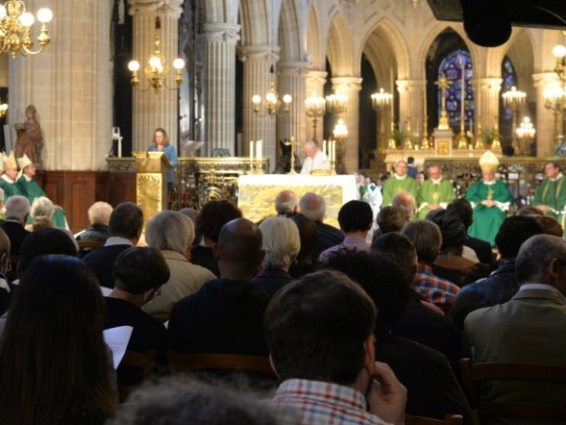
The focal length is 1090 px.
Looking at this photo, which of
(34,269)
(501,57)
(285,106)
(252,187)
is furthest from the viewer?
(501,57)

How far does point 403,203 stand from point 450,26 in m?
32.7

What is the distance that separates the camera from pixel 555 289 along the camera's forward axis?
4.47m

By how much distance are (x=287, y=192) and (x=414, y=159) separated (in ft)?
59.5

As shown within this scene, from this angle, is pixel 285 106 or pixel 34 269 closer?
pixel 34 269

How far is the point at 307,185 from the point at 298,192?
1.16ft

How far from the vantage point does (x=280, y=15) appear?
114ft

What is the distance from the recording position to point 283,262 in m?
5.46

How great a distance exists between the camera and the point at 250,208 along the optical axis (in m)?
16.7

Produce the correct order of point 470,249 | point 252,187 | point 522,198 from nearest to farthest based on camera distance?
point 470,249, point 252,187, point 522,198

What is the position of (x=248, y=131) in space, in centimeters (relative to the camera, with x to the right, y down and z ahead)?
(-101, -238, 3184)

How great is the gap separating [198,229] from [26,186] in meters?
8.24

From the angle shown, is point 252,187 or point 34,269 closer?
point 34,269

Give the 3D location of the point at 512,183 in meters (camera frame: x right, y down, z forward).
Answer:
(5.19, -0.68, 25.37)

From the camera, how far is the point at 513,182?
25.4 m

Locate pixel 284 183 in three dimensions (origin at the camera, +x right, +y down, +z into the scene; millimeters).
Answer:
(26, -447, 16606)

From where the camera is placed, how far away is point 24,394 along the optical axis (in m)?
2.52

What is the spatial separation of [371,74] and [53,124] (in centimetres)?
2829

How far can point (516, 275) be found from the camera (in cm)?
484

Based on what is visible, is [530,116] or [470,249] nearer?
[470,249]

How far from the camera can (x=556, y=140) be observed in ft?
128

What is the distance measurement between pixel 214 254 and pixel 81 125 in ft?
38.1

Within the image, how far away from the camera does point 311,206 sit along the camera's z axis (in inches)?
330
